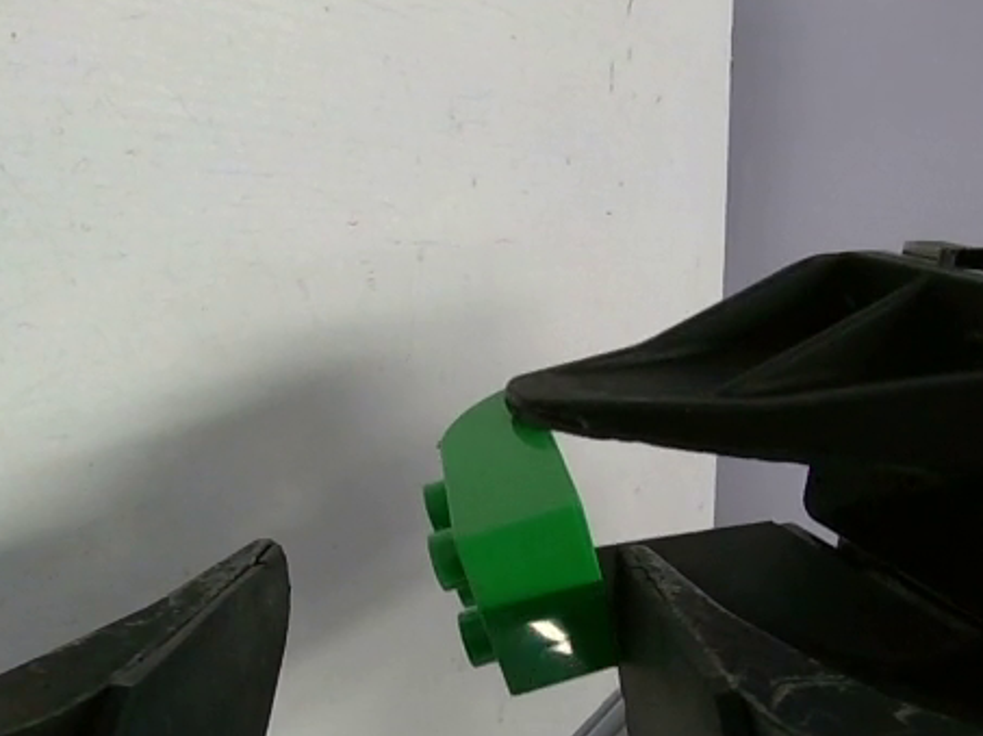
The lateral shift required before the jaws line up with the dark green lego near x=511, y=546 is 1.0 centimetres to the right.
